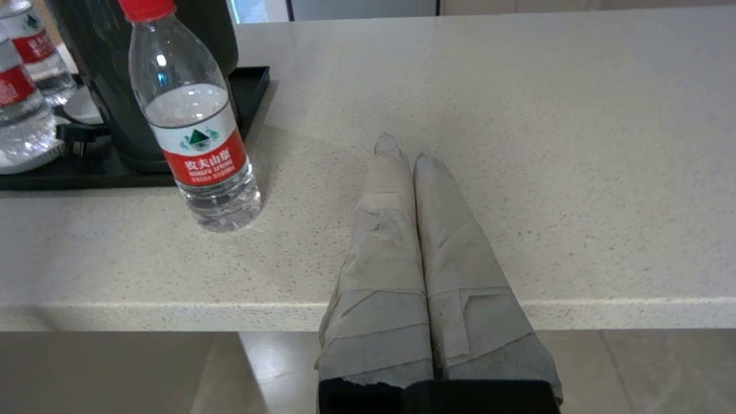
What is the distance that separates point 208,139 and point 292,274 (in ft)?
0.404

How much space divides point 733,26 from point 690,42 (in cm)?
10.4

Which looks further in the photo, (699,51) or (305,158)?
(699,51)

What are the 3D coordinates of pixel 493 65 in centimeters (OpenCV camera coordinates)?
(17.2, -19.4, 58.7)

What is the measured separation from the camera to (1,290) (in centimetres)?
36.4

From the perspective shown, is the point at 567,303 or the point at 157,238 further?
the point at 157,238

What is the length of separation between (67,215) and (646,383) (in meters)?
1.315

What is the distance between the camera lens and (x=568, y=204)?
0.387 m

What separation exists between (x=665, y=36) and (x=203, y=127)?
0.672 metres

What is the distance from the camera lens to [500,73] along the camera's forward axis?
0.570m

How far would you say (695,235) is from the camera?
1.164 feet

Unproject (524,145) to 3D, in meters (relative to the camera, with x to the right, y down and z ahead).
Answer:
(0.164, -0.065, 0.452)

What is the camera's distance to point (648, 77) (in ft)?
1.781

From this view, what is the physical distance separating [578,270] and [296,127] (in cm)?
33.1

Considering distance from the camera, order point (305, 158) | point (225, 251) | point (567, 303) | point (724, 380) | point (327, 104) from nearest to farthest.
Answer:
point (567, 303)
point (225, 251)
point (305, 158)
point (327, 104)
point (724, 380)

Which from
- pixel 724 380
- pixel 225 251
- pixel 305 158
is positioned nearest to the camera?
pixel 225 251

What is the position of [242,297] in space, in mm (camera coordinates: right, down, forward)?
(-97, 70, 341)

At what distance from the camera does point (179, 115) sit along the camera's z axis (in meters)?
0.305

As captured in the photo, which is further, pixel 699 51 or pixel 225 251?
pixel 699 51

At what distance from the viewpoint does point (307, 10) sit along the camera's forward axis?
5.942 ft

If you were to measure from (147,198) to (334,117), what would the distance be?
8.65 inches

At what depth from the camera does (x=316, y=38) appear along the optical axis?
68.9 centimetres

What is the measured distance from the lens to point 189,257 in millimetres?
374
